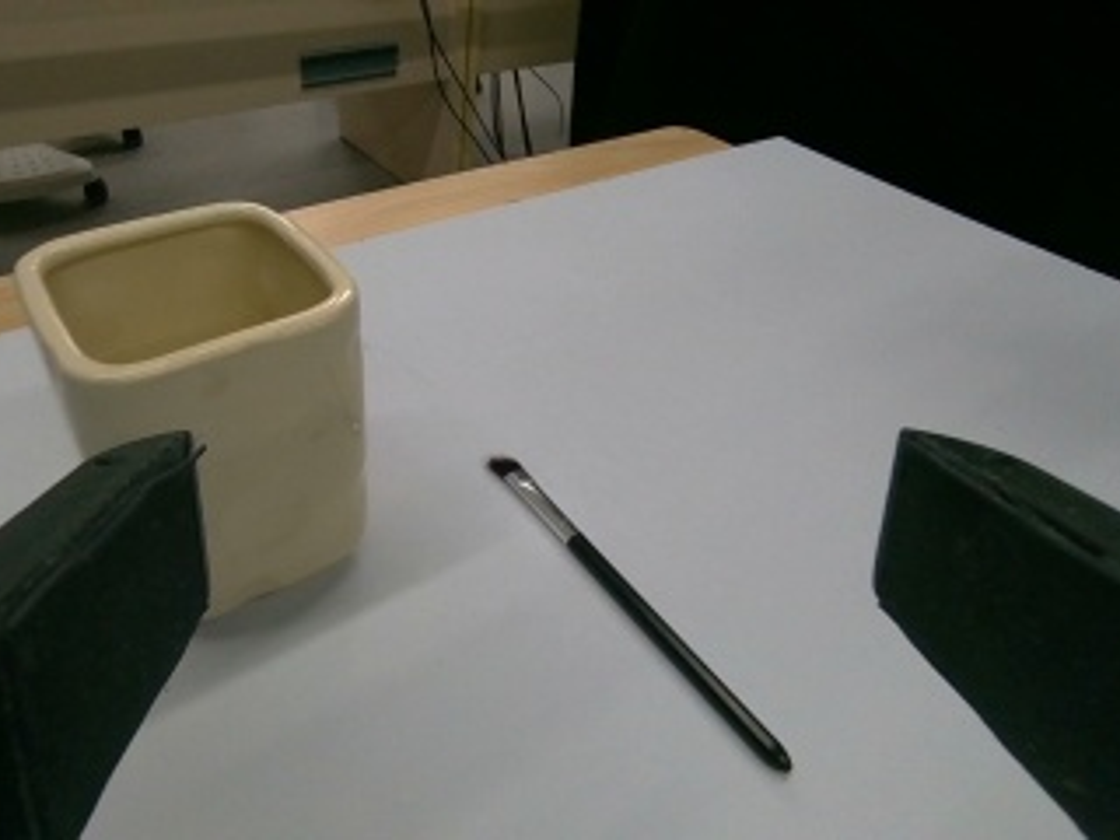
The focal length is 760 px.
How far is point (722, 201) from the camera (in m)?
0.533
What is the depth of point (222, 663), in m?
0.240
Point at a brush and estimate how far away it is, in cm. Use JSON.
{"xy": [638, 614], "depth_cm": 25.9}
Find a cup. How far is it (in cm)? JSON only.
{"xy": [201, 383], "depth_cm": 19.0}
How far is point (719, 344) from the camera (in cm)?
39.4
